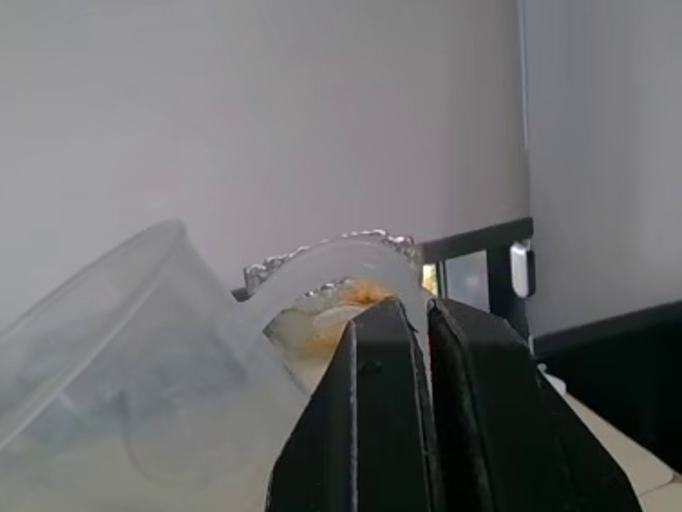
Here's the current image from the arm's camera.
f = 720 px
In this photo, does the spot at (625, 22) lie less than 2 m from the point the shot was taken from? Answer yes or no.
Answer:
yes
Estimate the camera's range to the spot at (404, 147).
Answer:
0.883 m
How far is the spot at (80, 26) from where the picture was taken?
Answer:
0.767 m
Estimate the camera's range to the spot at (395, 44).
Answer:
0.846 m
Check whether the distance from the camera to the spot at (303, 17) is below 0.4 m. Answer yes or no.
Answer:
no
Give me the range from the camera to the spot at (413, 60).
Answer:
0.860 m
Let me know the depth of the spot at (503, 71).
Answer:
0.902 m
